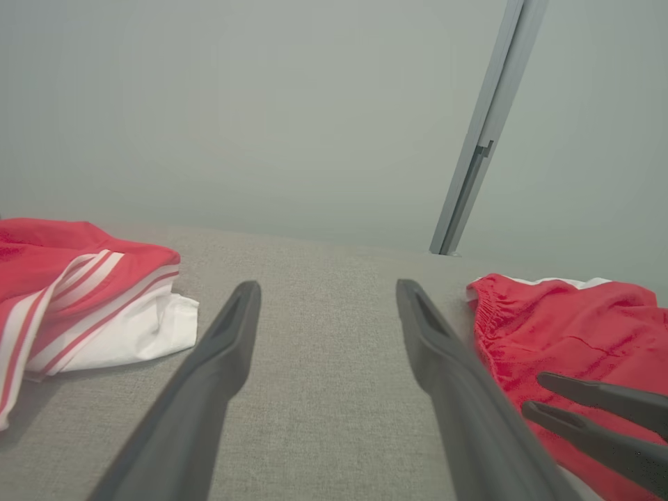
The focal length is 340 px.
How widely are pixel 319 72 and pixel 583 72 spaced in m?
0.505

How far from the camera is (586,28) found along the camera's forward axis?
2.009 feet

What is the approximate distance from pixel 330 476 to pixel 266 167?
1.884ft

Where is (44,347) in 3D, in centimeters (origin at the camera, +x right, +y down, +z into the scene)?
(-17.5, 5.9, 19.8)

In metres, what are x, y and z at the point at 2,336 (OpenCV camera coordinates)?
(-0.174, 0.045, 0.170)

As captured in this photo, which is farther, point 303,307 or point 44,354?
point 303,307

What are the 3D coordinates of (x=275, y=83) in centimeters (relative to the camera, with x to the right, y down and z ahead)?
(-10.2, -29.2, 60.5)

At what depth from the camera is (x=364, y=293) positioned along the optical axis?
1.142 feet

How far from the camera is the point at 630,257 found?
2.701ft

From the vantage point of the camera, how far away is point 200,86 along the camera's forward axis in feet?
1.946

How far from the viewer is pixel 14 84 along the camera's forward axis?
553 millimetres

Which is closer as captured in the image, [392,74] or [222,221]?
[392,74]

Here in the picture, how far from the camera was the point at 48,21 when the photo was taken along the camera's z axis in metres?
0.523

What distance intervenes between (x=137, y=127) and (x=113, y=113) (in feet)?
0.139

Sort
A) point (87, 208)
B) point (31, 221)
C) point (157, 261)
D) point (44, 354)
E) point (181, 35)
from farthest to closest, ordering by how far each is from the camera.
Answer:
1. point (87, 208)
2. point (181, 35)
3. point (31, 221)
4. point (157, 261)
5. point (44, 354)

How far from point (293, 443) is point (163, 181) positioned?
1.974 ft

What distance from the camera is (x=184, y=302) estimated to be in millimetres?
271

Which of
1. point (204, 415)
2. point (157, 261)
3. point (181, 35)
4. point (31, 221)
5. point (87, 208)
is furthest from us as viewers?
point (87, 208)

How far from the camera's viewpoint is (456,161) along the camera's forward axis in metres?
0.705

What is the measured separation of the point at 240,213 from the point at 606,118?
0.769 m

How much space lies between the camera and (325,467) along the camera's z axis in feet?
0.622

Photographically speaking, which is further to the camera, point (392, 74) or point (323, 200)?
point (323, 200)

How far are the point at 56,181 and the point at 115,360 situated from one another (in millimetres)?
603
